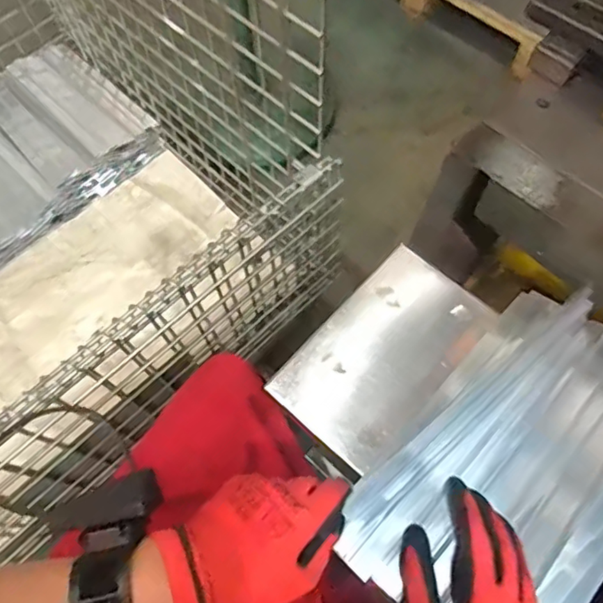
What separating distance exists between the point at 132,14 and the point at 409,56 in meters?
0.751

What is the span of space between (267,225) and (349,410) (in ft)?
0.949

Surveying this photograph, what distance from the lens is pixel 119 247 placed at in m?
1.062

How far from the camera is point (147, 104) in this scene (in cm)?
107.0

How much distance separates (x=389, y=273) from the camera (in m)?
0.596

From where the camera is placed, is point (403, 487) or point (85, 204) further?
point (85, 204)

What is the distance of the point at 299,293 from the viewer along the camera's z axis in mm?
965

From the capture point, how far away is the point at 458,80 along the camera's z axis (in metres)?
1.329

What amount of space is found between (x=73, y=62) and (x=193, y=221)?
46.2cm

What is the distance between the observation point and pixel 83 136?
50.32 inches

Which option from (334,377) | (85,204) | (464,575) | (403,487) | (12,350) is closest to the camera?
(464,575)

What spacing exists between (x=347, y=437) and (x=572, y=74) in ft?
1.301

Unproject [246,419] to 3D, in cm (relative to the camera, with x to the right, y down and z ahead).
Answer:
(-5.7, 12.3, 56.7)

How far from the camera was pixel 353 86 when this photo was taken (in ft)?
4.483

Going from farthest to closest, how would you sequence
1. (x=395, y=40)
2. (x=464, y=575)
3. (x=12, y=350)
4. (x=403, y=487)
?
(x=395, y=40), (x=12, y=350), (x=403, y=487), (x=464, y=575)

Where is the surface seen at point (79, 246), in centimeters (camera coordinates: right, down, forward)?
(-43.5, -10.7, 106.5)

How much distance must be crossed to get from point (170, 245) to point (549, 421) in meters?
0.775

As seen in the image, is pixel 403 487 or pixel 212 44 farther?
pixel 212 44

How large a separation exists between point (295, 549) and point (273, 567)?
0.018 meters

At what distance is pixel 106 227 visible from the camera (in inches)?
42.51

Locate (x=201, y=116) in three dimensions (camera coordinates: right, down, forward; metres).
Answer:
(-0.177, -0.327, 0.959)

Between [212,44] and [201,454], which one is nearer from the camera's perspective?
[201,454]

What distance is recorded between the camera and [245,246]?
0.733 metres
